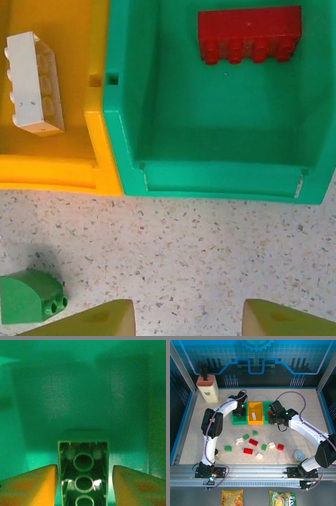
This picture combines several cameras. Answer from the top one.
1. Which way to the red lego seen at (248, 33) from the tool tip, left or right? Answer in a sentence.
To grasp the red lego seen at (248, 33), the jaws have to slide right.
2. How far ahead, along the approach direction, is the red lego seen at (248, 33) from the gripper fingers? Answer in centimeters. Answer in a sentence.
In the pointing direction, the distance still to close between the jaws and the red lego seen at (248, 33) is 16.7 cm.
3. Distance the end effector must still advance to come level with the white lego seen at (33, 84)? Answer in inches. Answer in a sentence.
The remaining forward travel before the fingers are even with the white lego seen at (33, 84) is 6.6 in.
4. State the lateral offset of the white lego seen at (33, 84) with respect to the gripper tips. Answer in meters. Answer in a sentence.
The sideways correction needed to align the end effector with the white lego seen at (33, 84) is 0.101 m to the left.
